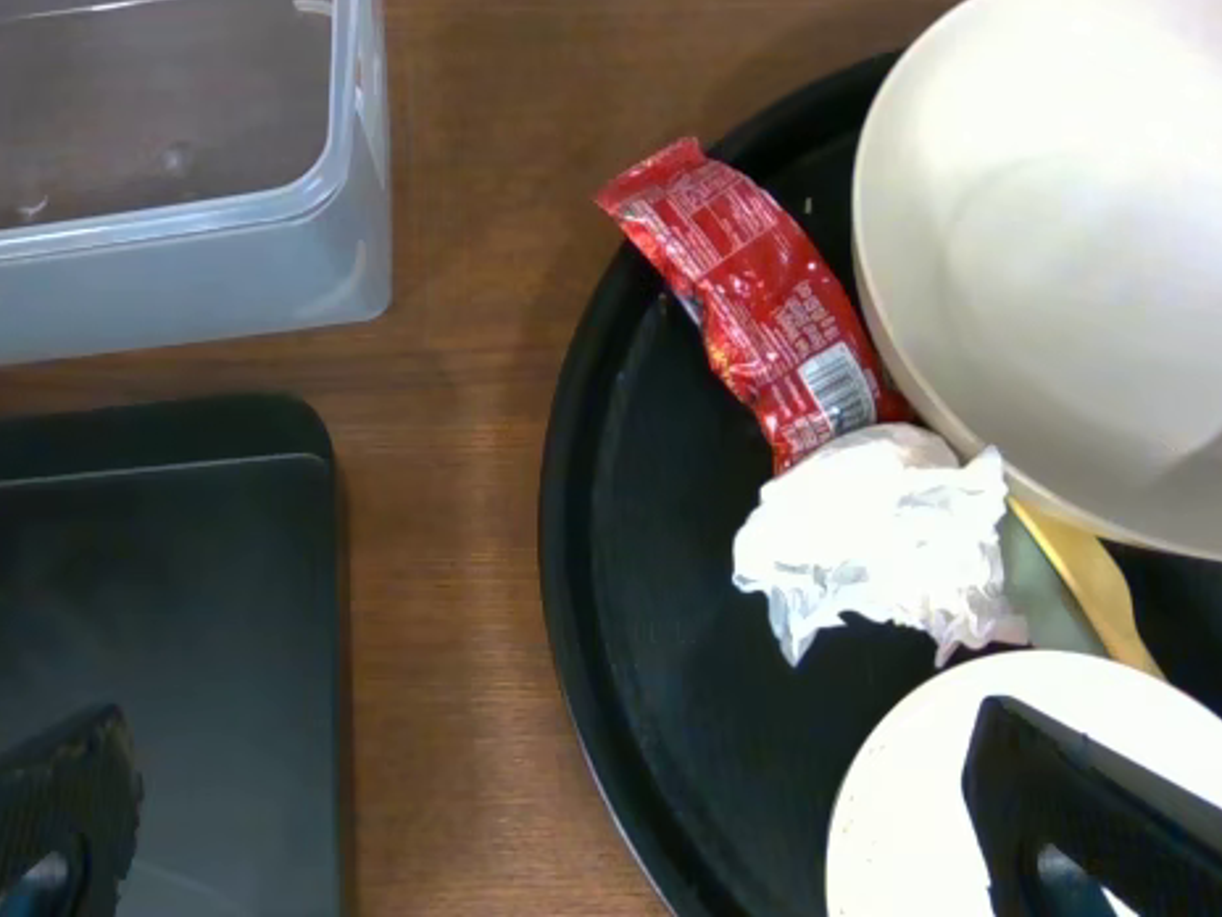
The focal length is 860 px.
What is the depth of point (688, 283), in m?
0.275
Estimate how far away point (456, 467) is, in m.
0.297
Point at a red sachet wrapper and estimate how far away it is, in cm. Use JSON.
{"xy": [733, 256], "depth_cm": 27.5}
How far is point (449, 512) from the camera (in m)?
0.292
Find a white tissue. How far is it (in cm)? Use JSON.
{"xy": [867, 538], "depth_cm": 24.7}
